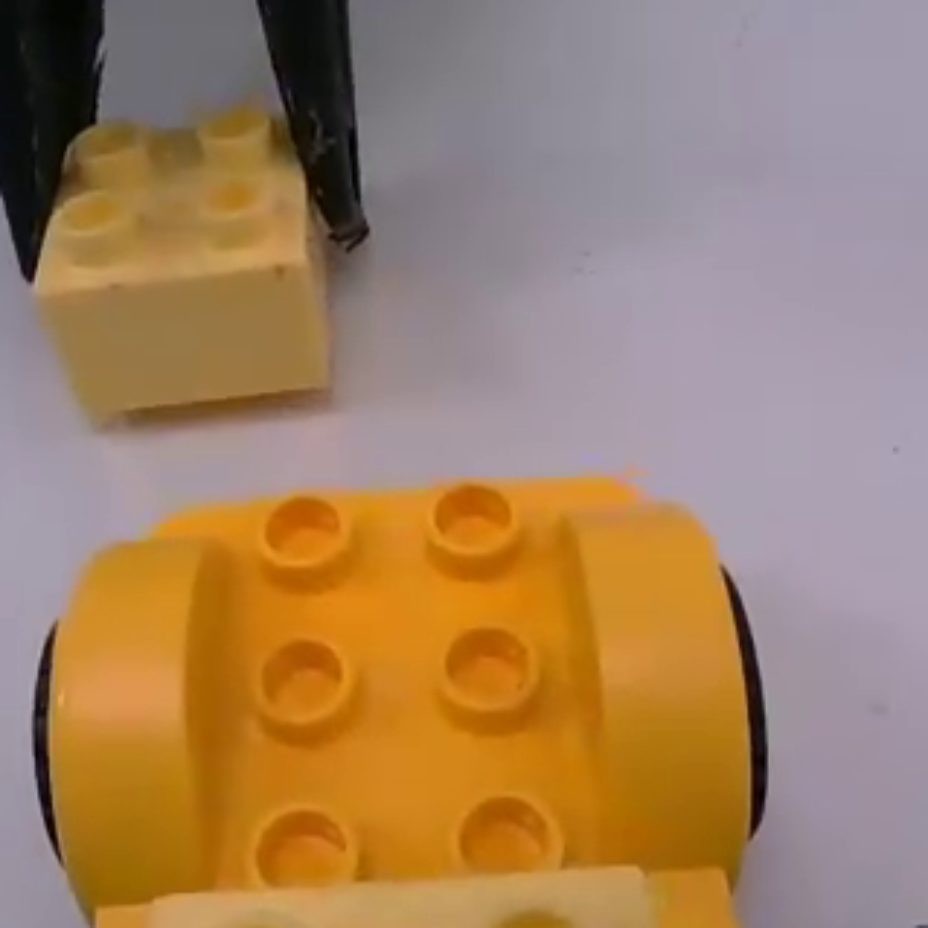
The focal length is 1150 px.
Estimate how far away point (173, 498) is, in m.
0.142
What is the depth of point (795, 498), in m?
0.135
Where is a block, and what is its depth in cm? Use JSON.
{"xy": [176, 286], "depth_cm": 13.3}
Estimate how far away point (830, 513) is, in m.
0.133
